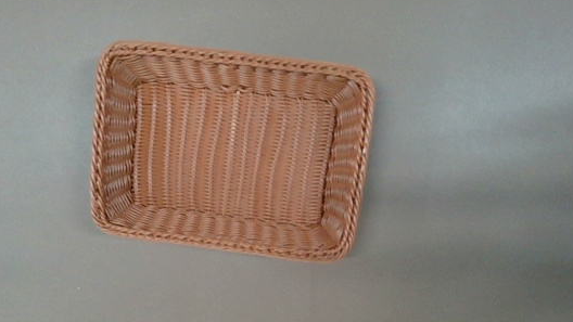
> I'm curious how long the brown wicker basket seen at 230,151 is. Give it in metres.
0.346 meters.
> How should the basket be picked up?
Grip its rim gently and lift.
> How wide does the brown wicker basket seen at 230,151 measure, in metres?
0.244 meters.
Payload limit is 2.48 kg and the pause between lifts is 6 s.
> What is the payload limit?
The payload limit is 2.48 kg.
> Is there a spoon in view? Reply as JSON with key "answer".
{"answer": "no"}
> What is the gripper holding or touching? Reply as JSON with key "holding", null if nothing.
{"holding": null}
